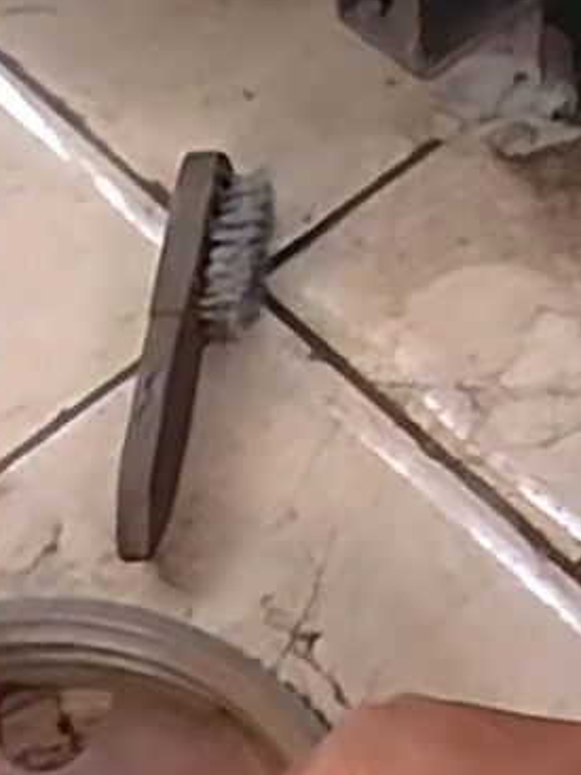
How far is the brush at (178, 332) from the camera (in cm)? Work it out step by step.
Edge pixels: (223, 152), (139, 564)
Physical size across the line of sight ≈ 21.6 cm
Size in pixels = √((223 − 139)² + (564 − 152)²) = 420 px
Focal length ≈ 1470 px
Depth = focal length × physical size / size in pixels = 1470 × 21.6 / 420 = 75.6 cm
